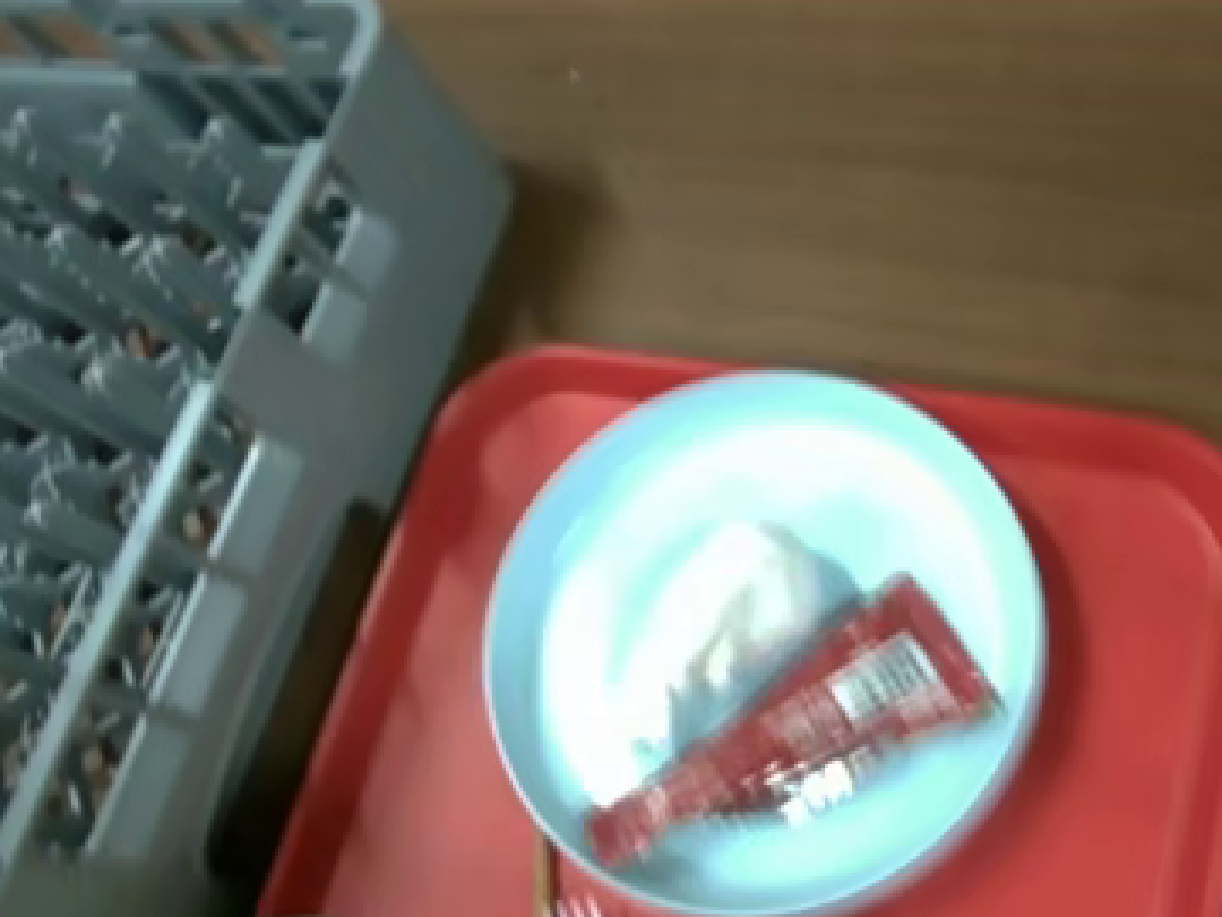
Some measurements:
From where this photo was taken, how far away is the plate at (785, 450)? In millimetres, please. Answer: The depth is 381 millimetres.
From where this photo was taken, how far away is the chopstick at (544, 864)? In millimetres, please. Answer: The depth is 370 millimetres.
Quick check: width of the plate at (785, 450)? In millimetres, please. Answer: Roughly 183 millimetres.
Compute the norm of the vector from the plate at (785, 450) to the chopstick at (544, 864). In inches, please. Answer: Around 6.4 inches.
